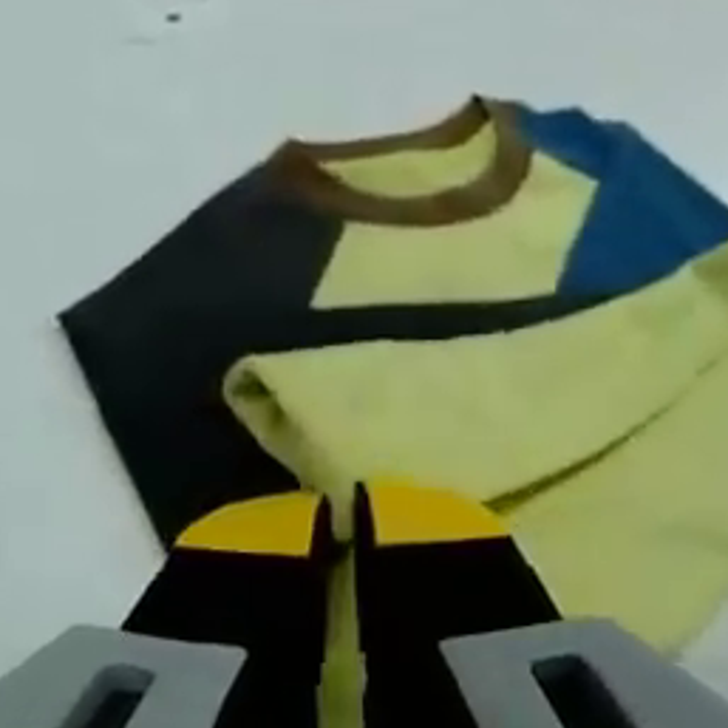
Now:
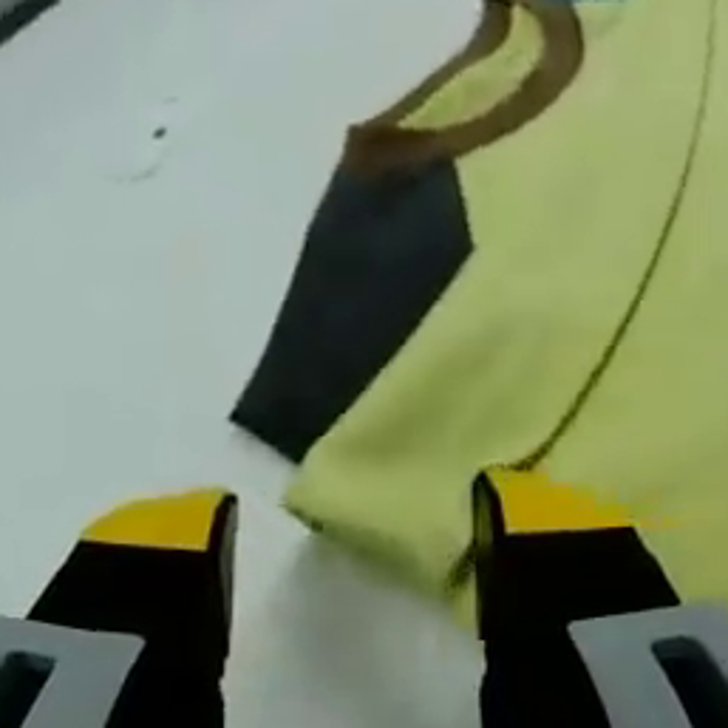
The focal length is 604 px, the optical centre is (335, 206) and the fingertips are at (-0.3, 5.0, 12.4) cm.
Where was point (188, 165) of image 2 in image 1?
[173, 64]
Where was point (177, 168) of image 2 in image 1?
[164, 59]
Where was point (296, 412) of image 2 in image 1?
[108, 342]
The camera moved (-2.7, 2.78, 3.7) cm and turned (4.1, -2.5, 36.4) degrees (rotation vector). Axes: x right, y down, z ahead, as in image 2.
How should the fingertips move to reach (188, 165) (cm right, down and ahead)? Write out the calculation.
Match in image 1: (173, 64)
Lens distortion: small
Without the rotation = (173, 64) rotated by (-4.1, 2.5, -36.4) degrees = (162, 220)
Shift in y = 220 − 165 = 55 px
Pixels from centre = 220 − 206 = 14 px
Depth = (focal length × move down − pixels from centre × move ahead) ÷ shift = (604 × 2.78 − 14 × 3.7) ÷ 55 = (1679.12 − 51.8) ÷ 55 = 1627.32 ÷ 55 = 29.6 cm
Right of the camera = (x − centre x) × depth ÷ focal length = (188 − 335) × 29.6 ÷ 604 = -7.2 cm
Down from the camera = (y − centre y) × depth ÷ focal length = (165 − 206) × 29.6 ÷ 604 = -2.0 cm
From the fingertips = (right, down, depth) − fingertips = (-7.2, -2.0, 29.6) − (-0.3, 5.0, 12.4) = (-6.9, -7.0, 17.2) cm
If I closed now, would that point be between the fingertips? no
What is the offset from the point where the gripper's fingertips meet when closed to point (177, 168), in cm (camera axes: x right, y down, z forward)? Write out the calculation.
Match in image 1: (164, 59)
Lens distortion: small
Without the rotation = (164, 59) rotated by (-4.1, 2.5, -36.4) degrees = (152, 222)
Shift in y = 222 − 168 = 54 px
Pixels from centre = 222 − 206 = 16 px
Depth = (focal length × move down − pixels from centre × move ahead) ÷ shift = (604 × 2.78 − 16 × 3.7) ÷ 54 = (1679.12 − 59.2) ÷ 54 = 1619.92 ÷ 54 = 30.0 cm
Right of the camera ≈ -8.0 cm
Down from the camera ≈ -2.0 cm
From the fingertips = (right, down, depth) − fingertips = (-8.0, -2.0, 30.0) − (-0.3, 5.0, 12.4) = (-7.7, -7.0, 17.6) cm
If I closed now, would that point be between the fingertips? no
